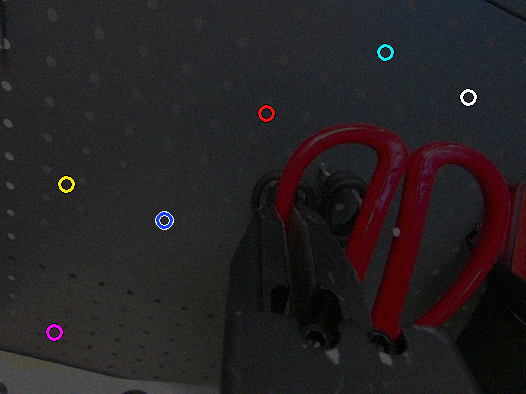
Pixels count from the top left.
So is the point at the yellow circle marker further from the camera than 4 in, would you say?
yep
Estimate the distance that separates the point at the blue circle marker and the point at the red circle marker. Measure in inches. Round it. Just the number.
4
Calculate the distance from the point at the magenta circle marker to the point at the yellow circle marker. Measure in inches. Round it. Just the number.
7
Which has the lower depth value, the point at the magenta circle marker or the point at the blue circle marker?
point at the blue circle marker
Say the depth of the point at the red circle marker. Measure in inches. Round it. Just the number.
7
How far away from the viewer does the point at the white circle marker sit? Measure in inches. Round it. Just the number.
7
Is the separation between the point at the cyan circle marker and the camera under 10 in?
yep
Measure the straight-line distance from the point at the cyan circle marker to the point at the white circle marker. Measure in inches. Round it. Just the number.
2
